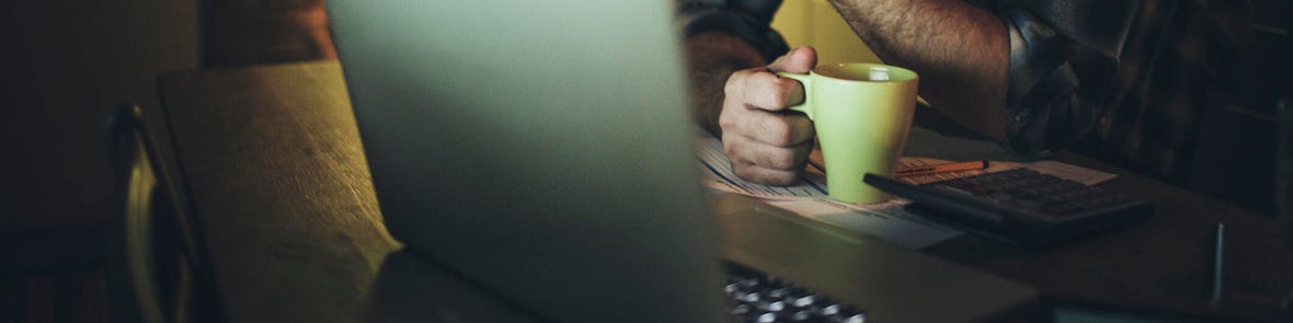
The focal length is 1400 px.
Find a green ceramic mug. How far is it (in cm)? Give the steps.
Location: (859, 122)
Edges: (857, 64), (860, 203)
Size in the image = sqrt((860 - 857)^2 + (203 - 64)^2) = 139 px
Physical size: about 10.3 cm
Depth = focal length * physical size / size in the image = 1400 * 10.3 / 139 = 103.7 cm
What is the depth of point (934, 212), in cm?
98.9
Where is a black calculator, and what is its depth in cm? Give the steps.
Location: (1019, 205)
Edges: (864, 179), (1148, 215)
Size in the image = sqrt((1148 - 864)^2 + (215 - 179)^2) = 286 px
Physical size: about 19.8 cm
Depth = focal length * physical size / size in the image = 1400 * 19.8 / 286 = 96.9 cm
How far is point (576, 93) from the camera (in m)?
0.68
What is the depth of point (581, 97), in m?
0.68
